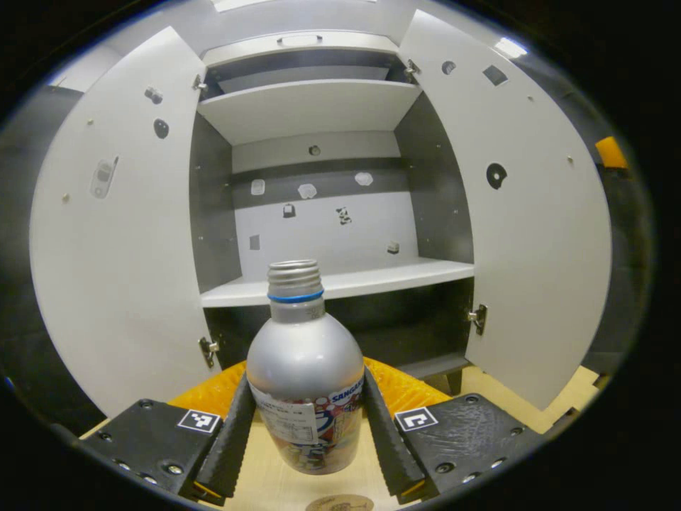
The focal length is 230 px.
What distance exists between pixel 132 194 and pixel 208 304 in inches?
8.14

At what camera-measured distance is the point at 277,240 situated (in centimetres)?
56.4

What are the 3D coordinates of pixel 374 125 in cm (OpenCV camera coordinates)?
(10.8, -41.1, 53.5)

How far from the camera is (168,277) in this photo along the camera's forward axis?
217mm

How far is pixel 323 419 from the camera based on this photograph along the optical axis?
76mm

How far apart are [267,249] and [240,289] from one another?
0.233m

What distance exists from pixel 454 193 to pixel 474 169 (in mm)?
88

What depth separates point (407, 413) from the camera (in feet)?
0.220

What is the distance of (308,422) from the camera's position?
74mm

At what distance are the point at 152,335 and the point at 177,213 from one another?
0.614ft

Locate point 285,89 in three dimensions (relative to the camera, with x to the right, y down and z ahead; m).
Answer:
(-0.094, -0.382, 0.331)

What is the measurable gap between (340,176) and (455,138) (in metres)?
0.325

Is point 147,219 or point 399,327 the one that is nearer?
point 147,219

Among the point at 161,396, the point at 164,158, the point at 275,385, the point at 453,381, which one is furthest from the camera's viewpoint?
the point at 453,381

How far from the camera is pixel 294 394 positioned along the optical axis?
74 millimetres

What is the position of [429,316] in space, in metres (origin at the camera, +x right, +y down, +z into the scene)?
(0.225, 0.167, 0.516)

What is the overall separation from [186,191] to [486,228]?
45.8cm

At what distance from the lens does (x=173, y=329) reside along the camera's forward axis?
20.5 centimetres

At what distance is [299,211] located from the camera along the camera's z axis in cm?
56.2

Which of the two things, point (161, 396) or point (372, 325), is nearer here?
point (161, 396)

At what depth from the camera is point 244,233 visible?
0.551 m

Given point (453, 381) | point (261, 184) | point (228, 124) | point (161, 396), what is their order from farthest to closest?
point (261, 184) > point (228, 124) > point (453, 381) > point (161, 396)
